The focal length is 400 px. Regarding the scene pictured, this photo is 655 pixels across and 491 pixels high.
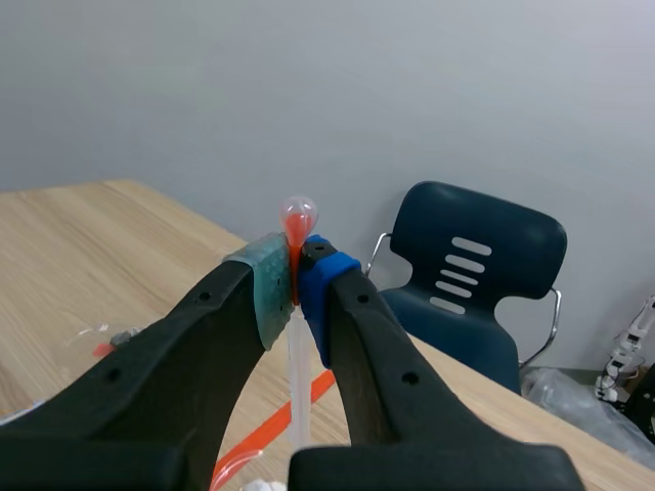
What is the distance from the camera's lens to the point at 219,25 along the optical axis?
962 millimetres

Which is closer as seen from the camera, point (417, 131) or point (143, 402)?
point (143, 402)

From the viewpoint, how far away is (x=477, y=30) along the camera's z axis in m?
0.973

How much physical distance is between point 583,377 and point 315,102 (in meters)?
1.531

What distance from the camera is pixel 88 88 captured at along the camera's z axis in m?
1.015

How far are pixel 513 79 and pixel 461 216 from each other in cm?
37.3

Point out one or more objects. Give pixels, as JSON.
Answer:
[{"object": "red bulb", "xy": [298, 217]}]

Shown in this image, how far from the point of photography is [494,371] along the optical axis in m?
1.040

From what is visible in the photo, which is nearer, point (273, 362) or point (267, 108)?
point (273, 362)

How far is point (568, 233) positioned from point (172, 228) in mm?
1143

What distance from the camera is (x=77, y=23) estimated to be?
0.943 m

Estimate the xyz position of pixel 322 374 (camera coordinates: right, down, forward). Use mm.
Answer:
(-13, 156, 475)

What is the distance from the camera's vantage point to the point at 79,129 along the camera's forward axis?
1.065 meters

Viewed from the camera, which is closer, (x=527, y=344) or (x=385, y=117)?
(x=385, y=117)

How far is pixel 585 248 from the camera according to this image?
1.261 metres

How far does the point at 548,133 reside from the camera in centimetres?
108.2

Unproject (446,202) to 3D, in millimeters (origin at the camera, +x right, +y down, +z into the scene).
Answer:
(308, -113, 1095)

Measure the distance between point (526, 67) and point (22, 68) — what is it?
4.157 feet
